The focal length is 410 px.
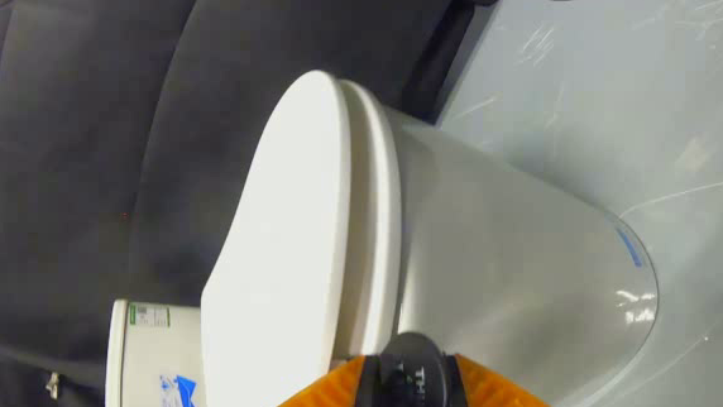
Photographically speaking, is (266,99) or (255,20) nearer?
(255,20)

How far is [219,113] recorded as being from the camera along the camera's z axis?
2.659ft

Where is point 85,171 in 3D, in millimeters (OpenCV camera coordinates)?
(-635, -74, 764)

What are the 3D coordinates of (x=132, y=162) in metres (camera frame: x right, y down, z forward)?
(-0.517, -0.097, 0.801)

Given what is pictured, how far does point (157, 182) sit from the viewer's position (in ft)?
2.81

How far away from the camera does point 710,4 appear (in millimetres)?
341

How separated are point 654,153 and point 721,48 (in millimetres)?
207

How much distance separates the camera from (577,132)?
0.57 metres

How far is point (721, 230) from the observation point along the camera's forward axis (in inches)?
12.93

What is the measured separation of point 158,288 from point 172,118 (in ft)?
1.93

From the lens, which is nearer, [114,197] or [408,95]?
[114,197]

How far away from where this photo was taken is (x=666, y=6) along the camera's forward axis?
1.382 ft

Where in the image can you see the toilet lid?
[282, 258]

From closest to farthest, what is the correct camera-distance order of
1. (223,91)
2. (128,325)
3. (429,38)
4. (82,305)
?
1. (128,325)
2. (223,91)
3. (429,38)
4. (82,305)

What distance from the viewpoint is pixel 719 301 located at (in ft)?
1.00

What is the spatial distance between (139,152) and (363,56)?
0.55 m

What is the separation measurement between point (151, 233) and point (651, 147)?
3.494 feet

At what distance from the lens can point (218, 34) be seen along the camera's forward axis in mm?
695
